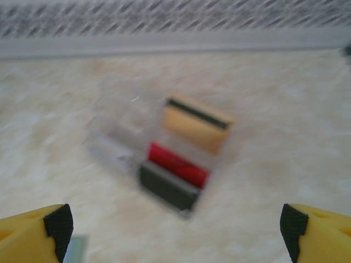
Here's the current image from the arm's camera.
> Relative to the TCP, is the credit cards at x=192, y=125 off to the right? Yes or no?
Yes
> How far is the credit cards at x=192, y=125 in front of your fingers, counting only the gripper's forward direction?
The credit cards at x=192, y=125: 179 mm.
